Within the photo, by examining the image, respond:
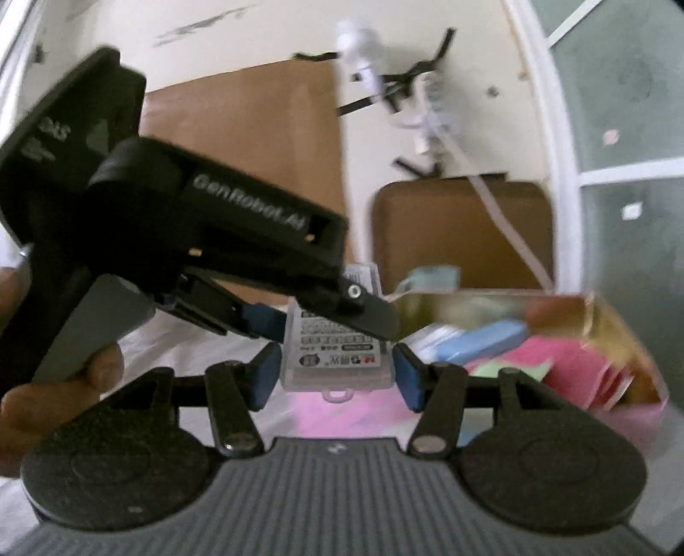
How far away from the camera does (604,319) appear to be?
29.5cm

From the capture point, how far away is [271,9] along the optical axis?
48.8 cm

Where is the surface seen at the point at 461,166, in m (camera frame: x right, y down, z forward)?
(0.229, -0.190, 0.518)

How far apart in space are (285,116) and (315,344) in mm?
505

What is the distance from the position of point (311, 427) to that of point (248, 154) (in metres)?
0.478

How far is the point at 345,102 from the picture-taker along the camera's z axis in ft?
1.704

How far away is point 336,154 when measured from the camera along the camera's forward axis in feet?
1.751

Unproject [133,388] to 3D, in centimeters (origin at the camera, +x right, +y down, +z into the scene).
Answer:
(-5.9, 3.4, 7.2)

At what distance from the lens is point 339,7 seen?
18.94 inches

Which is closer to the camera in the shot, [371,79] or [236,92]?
[371,79]

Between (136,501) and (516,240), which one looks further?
(516,240)

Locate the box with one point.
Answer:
(616, 337)

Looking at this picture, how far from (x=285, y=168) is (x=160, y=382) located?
20.25 inches

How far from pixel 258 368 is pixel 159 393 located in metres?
0.036

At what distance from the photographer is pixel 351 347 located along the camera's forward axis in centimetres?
13.0

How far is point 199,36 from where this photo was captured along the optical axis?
503 mm

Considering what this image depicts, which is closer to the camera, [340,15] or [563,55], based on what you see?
[563,55]

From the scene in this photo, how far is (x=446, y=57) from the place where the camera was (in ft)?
1.596
